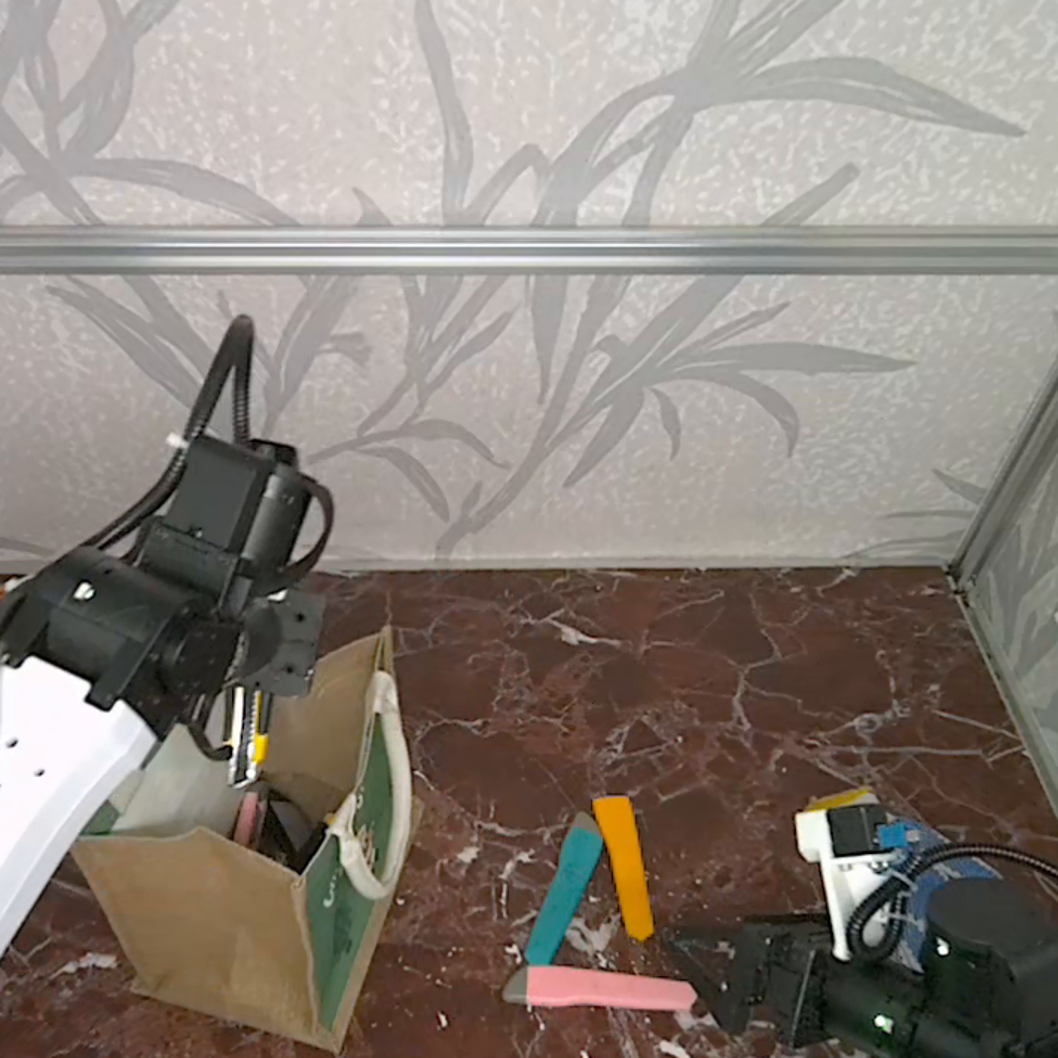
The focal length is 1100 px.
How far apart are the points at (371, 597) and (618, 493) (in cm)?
29.7
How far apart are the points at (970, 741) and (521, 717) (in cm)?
44.6
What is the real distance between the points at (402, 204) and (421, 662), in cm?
45.2
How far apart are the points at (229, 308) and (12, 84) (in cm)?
25.0
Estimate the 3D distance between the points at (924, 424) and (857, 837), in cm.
65.3
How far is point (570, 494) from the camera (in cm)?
120.9
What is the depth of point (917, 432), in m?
1.147
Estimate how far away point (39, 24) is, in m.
0.837
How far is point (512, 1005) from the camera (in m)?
0.906
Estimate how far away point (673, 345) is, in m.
1.069
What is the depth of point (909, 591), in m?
1.214
